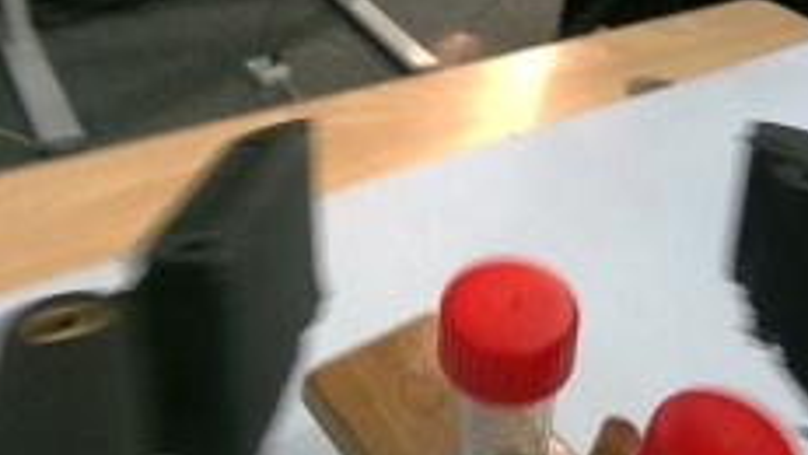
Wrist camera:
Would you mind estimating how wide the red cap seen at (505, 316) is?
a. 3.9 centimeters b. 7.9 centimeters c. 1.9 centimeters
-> c
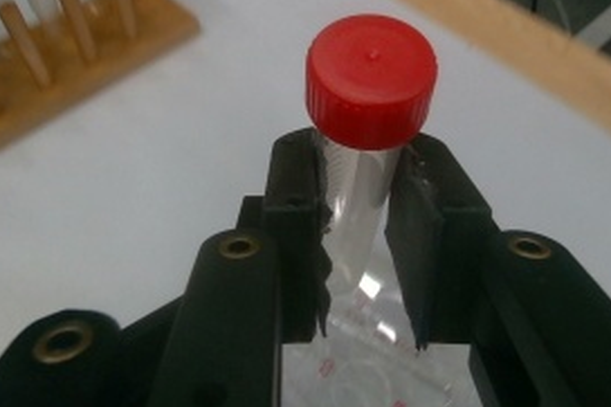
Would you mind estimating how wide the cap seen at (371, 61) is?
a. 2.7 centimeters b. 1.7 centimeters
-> b
